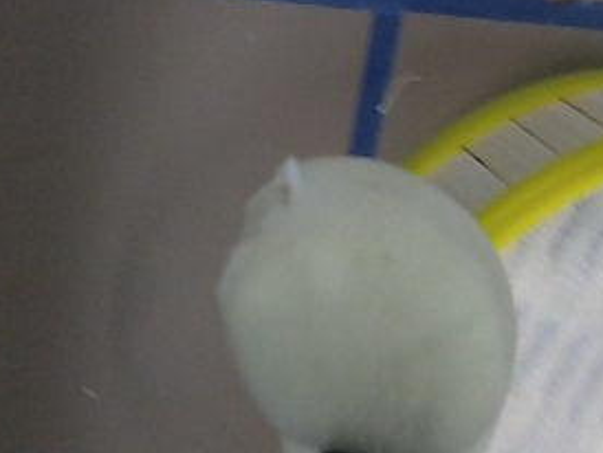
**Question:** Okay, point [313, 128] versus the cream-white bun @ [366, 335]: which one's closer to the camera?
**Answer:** cream-white bun @ [366, 335]

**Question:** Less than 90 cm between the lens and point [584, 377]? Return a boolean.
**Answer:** true

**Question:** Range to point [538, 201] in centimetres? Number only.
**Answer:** 29.2

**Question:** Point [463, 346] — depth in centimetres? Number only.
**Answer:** 16.3

